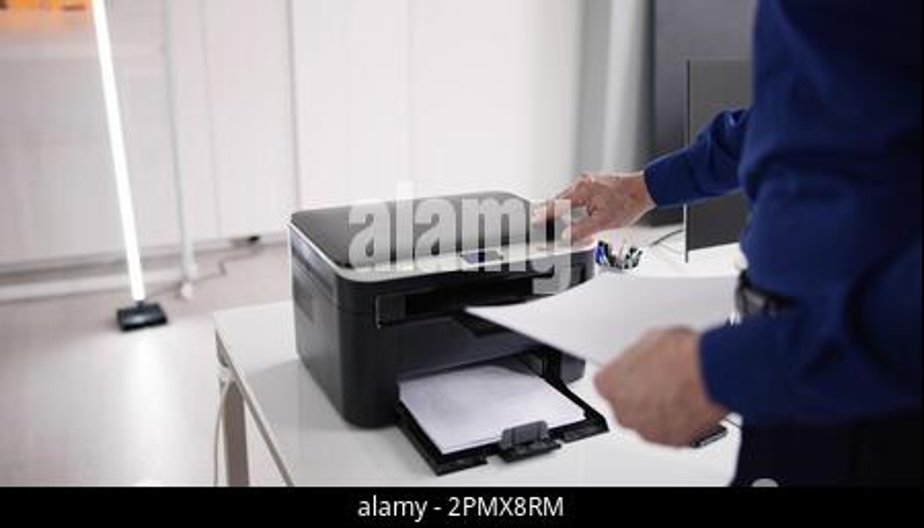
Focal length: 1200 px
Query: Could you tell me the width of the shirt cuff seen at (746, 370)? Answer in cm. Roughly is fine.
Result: 11
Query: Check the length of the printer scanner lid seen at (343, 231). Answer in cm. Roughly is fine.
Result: 37
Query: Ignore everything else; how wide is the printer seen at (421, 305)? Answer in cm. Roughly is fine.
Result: 42
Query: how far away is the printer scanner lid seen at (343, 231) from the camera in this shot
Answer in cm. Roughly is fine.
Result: 174
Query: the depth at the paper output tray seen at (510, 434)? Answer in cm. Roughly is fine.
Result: 160
